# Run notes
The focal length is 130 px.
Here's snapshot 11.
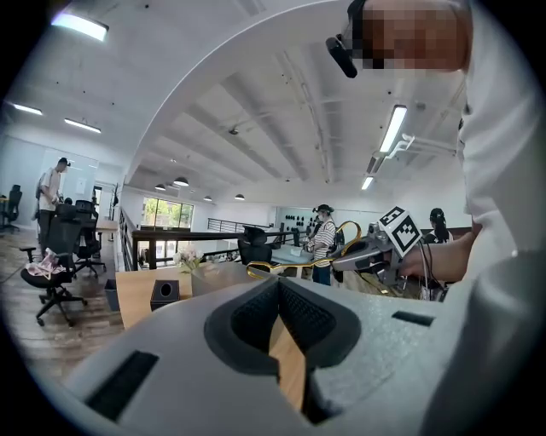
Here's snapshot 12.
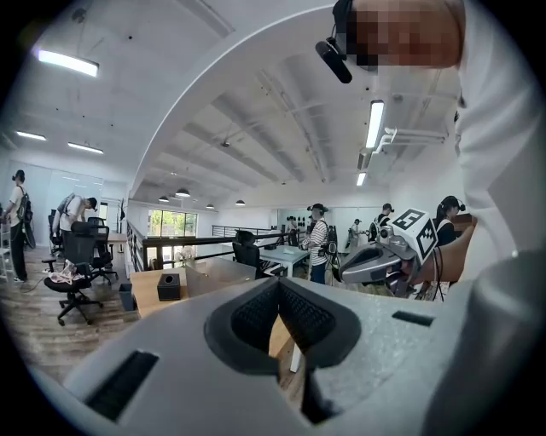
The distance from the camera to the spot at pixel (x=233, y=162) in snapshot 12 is 4.72 m.
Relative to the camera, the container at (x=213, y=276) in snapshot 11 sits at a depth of 0.53 m.
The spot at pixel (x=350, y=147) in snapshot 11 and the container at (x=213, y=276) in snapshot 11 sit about 4.09 m from each other.
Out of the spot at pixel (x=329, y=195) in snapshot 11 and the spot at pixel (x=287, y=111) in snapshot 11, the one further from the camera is the spot at pixel (x=329, y=195) in snapshot 11.
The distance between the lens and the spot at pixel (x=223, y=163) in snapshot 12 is 4.83 m.
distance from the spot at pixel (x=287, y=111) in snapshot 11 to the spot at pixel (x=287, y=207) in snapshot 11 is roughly 4.45 m
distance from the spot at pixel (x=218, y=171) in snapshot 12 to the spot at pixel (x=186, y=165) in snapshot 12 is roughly 1.38 m
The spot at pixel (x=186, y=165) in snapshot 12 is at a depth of 4.47 m.
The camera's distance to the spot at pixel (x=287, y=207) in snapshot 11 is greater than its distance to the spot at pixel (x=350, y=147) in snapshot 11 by 3.35 m.
